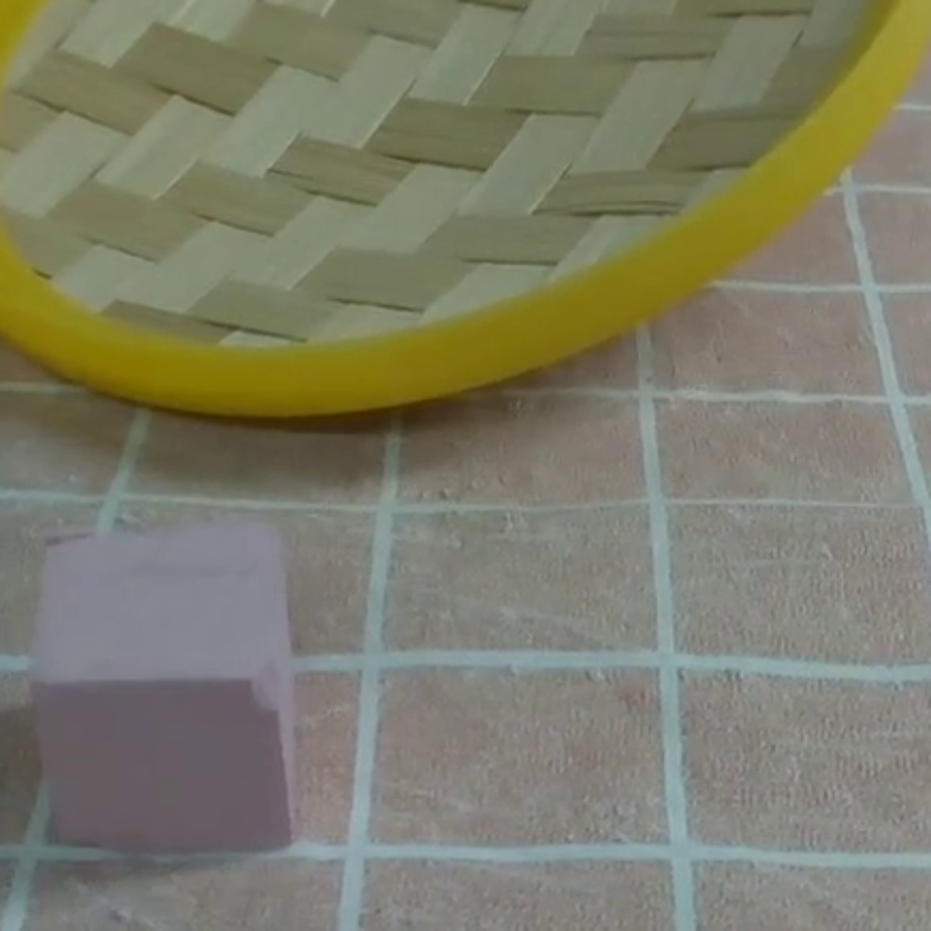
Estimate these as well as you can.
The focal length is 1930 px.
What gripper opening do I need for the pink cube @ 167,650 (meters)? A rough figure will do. Around 0.04 m
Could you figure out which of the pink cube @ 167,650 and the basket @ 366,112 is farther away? The basket
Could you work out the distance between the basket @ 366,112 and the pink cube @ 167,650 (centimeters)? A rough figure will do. Around 20 cm
